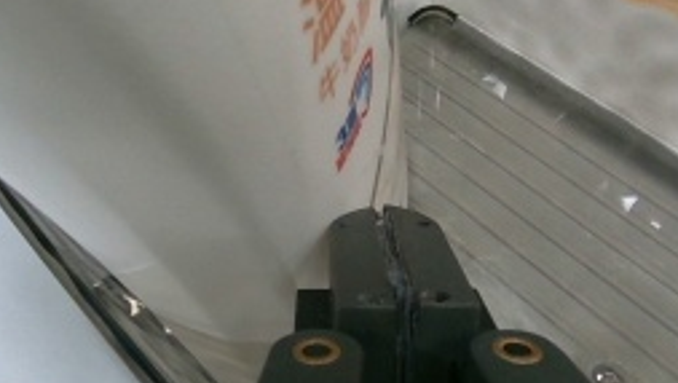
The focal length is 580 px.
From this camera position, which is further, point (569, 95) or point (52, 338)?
point (569, 95)

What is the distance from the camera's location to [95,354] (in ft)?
0.573

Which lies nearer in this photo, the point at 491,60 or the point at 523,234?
the point at 523,234

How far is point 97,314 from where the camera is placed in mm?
181

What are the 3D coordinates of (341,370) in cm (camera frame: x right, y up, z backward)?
(0.0, -2.1, -6.6)

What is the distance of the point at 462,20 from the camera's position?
221 mm

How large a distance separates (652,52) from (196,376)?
0.529ft

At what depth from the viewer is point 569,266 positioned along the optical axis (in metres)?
0.171

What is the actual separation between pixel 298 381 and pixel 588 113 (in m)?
0.164

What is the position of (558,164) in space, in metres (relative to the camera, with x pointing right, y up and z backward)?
(0.070, 0.008, -0.187)

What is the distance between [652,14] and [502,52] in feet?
0.190

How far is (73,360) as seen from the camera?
17.5cm

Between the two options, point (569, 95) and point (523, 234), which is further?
point (569, 95)

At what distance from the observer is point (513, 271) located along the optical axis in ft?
0.564

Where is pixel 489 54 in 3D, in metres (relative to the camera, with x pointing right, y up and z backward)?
(0.054, 0.049, -0.212)

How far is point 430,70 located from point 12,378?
171 millimetres

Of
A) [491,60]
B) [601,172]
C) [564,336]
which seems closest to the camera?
[564,336]

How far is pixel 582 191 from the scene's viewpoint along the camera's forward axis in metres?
0.182

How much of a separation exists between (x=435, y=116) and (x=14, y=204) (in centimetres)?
15.2

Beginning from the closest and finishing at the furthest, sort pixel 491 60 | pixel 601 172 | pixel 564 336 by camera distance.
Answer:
pixel 564 336 → pixel 601 172 → pixel 491 60

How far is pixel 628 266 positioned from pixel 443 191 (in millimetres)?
58

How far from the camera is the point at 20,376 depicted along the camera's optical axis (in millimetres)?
174

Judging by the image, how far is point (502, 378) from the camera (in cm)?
6.5
